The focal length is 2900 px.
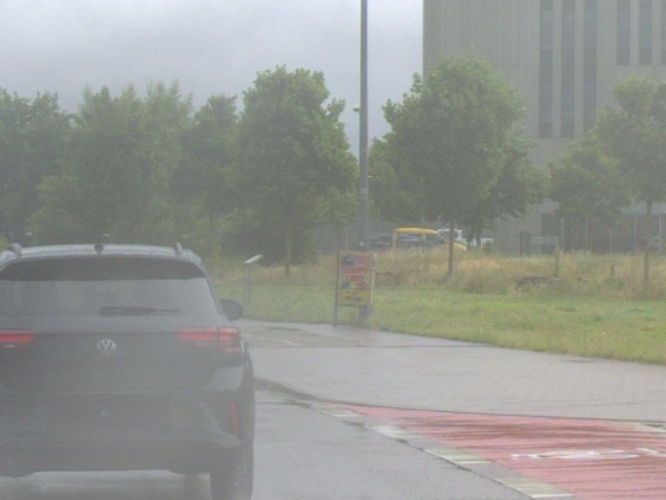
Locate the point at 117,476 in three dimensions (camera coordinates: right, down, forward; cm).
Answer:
(-119, 124, 1598)

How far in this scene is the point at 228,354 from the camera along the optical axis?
631 inches

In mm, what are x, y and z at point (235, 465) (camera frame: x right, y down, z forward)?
(-542, 1187, 16031)

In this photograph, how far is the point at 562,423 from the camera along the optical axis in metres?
25.0

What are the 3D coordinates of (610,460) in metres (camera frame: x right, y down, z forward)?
(1.98, 1.49, 20.68)

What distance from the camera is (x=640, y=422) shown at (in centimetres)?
2486

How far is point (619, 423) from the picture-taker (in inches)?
980

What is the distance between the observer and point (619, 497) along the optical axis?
57.3 feet

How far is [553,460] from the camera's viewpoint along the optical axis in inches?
820

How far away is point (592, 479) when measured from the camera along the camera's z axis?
62.8ft

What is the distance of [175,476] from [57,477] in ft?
2.14

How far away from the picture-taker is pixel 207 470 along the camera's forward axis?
1605cm

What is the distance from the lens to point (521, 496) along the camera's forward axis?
58.9 feet
